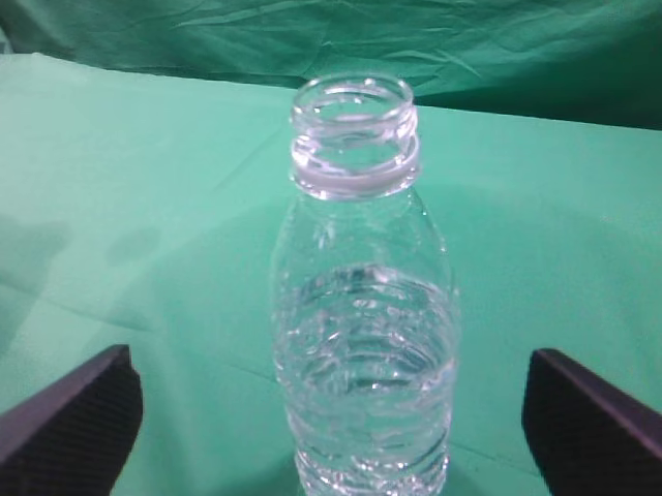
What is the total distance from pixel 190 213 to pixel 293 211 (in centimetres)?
8.2

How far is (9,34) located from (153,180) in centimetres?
50.4

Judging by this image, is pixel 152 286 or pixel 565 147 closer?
pixel 152 286

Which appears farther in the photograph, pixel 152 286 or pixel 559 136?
pixel 559 136

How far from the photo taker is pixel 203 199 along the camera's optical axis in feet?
1.363

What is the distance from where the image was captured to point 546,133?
0.454 metres

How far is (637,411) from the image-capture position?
88mm

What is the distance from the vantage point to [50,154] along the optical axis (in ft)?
1.621

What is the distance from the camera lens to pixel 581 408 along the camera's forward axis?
3.71 inches

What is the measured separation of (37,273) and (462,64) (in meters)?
0.423

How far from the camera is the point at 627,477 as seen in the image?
0.266ft

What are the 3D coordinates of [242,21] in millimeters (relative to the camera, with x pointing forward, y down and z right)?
(590, -241, -105)

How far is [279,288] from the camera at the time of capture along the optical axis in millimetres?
320

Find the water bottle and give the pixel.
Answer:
(362, 310)

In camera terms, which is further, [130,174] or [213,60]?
[213,60]

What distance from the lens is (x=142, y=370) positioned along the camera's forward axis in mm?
283

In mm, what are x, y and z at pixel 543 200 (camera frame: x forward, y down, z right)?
(375, -21, 155)
